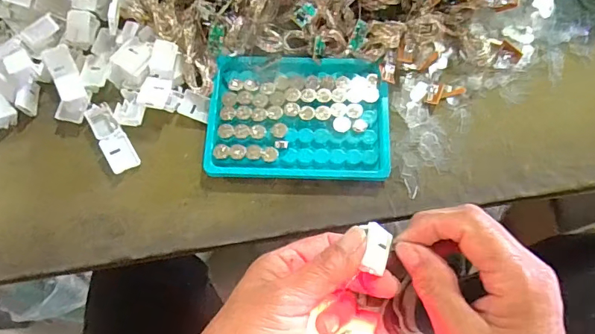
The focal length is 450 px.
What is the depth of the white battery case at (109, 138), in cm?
32.5
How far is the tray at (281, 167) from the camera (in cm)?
32.8
